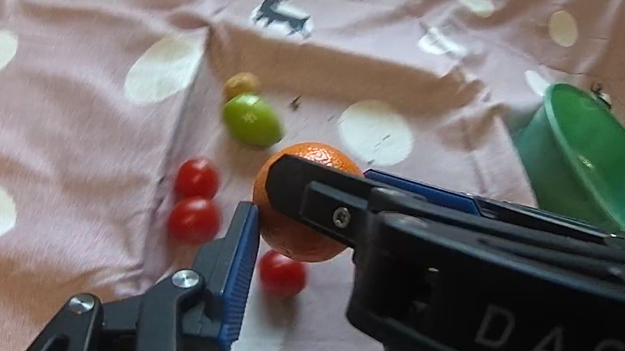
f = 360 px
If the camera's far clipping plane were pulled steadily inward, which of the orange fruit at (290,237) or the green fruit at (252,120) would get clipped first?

The green fruit.

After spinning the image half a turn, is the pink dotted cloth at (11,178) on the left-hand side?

No.

